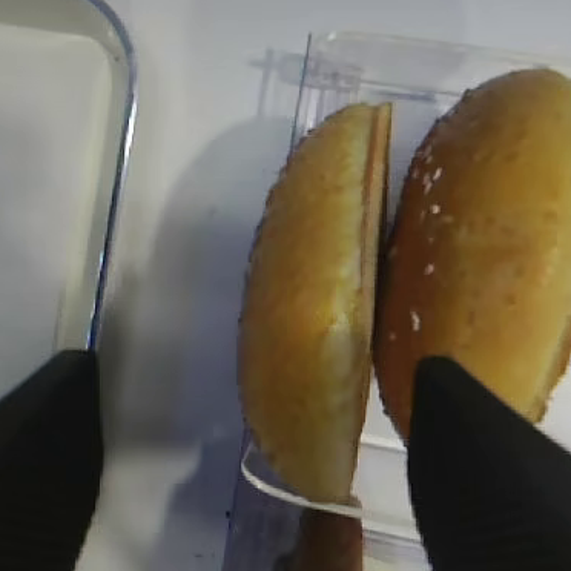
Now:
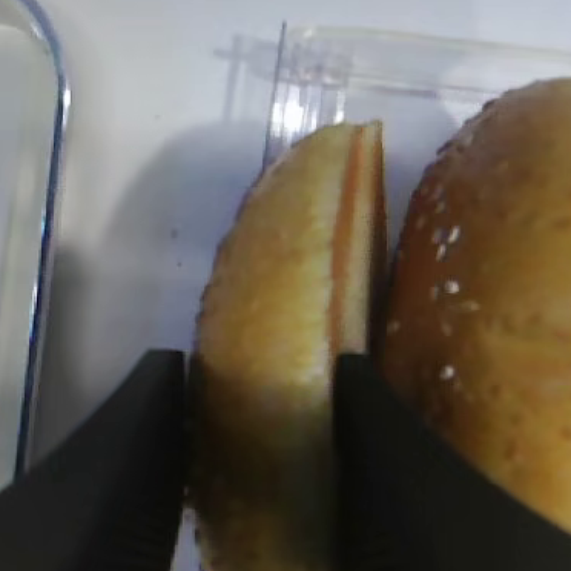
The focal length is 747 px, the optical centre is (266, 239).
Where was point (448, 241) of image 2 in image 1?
[433, 179]
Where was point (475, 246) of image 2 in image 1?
[451, 179]
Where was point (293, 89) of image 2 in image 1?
[314, 92]
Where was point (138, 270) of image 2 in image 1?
[184, 238]
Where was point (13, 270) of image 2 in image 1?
[81, 236]
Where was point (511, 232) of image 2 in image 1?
[469, 163]
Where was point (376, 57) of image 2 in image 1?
[382, 68]
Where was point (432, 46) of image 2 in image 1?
[427, 60]
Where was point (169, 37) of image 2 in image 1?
[216, 49]
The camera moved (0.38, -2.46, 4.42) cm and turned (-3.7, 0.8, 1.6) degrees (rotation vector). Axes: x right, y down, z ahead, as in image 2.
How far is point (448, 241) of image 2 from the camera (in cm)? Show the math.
Match in image 1: (433, 179)
Lens distortion: small
Without the rotation = (433, 179) rotated by (3.7, -0.8, -1.6) degrees = (421, 126)
Shift in y = 126 - 241 = -115 px
Pixels from centre = 126 - 239 = -113 px
Depth = (focal length * move down - pixels from centre * move ahead) / shift = (747 * (-2.46) - (-113) * 4.42) / (-115) = (-1837.62 - (-499.46)) / (-115) = -1338.16 / (-115) = 11.6 cm
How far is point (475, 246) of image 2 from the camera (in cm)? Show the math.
Match in image 1: (451, 179)
Lens distortion: small
Without the rotation = (451, 179) rotated by (3.7, -0.8, -1.6) degrees = (439, 125)
Shift in y = 125 - 246 = -121 px
Pixels from centre = 125 - 239 = -114 px
Depth = (focal length * move down - pixels from centre * move ahead) / shift = (747 * (-2.46) - (-114) * 4.42) / (-121) = (-1837.62 - (-503.88)) / (-121) = -1333.74 / (-121) = 11.0 cm
